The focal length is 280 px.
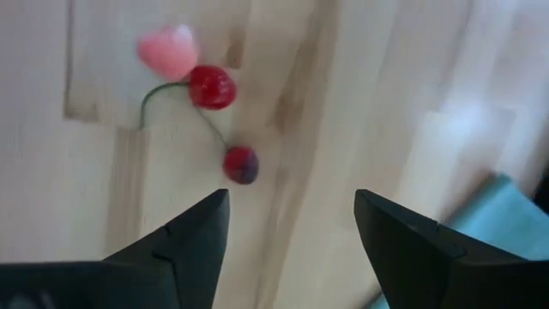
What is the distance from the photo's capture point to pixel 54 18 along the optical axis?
133 millimetres

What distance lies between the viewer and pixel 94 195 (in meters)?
0.160

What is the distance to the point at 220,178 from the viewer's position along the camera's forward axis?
0.573 ft

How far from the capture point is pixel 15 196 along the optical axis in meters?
0.149

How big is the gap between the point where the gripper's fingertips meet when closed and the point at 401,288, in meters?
0.045

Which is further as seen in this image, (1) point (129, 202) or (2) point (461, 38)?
(2) point (461, 38)

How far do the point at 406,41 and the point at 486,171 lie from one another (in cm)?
13.3

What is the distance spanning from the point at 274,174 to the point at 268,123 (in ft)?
0.112

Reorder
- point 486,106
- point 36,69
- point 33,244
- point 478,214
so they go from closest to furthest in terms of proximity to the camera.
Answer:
point 36,69 → point 33,244 → point 486,106 → point 478,214

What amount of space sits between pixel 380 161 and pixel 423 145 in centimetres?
3.6

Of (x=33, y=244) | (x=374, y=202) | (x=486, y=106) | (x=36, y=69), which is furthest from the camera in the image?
(x=486, y=106)

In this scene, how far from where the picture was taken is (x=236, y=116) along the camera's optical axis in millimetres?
166

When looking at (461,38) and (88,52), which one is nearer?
(88,52)

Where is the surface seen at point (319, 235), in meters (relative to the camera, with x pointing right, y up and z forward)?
(0.034, -0.060, 0.203)

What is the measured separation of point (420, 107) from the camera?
7.66 inches

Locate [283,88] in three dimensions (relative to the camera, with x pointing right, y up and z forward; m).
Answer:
(0.006, 0.039, 0.168)

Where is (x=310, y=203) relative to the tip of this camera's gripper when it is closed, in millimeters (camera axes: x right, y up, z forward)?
(15, -16, 85)

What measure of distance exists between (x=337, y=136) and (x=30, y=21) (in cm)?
17.4

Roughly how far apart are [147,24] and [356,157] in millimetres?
149

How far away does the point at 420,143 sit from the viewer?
203mm

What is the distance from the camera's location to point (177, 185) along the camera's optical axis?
0.556 ft

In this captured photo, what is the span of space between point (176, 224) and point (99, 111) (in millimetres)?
109

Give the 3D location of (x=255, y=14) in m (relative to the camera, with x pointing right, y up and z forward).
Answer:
(-0.010, 0.077, 0.153)

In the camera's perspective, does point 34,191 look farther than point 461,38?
No

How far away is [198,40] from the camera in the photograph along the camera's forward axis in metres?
0.150

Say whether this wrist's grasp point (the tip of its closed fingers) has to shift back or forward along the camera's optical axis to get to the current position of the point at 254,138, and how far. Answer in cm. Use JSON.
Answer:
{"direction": "forward", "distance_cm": 6.4}

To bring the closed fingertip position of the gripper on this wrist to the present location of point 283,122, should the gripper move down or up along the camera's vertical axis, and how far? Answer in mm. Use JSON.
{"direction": "up", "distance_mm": 38}
